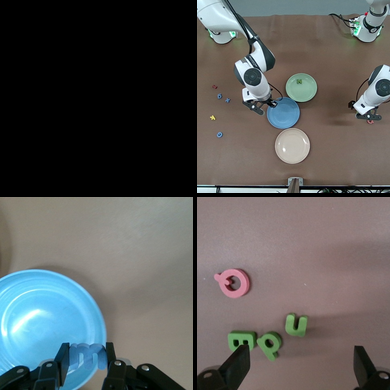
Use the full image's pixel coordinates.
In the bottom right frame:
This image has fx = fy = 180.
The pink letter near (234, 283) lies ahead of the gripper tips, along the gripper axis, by 2.0 inches.
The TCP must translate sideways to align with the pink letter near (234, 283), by 3.2 inches to the left.
